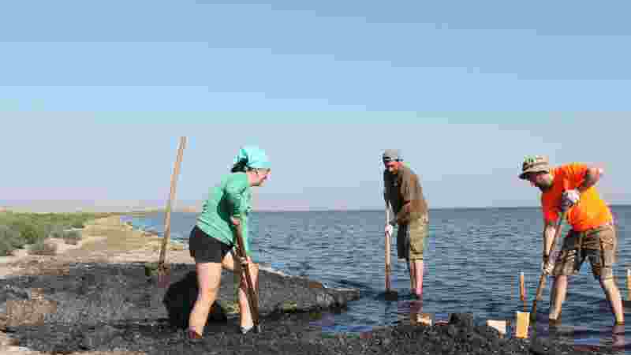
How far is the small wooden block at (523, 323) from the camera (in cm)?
650.4
